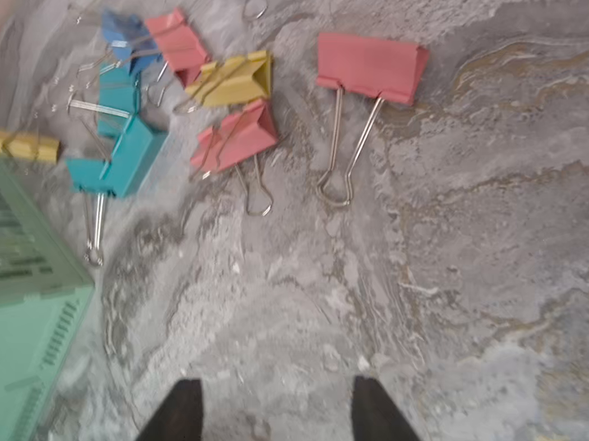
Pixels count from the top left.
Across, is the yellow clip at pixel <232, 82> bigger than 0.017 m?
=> Yes.
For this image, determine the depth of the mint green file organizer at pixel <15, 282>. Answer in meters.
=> 0.260 m.
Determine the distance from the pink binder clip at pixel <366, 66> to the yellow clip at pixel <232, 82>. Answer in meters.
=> 0.081 m.
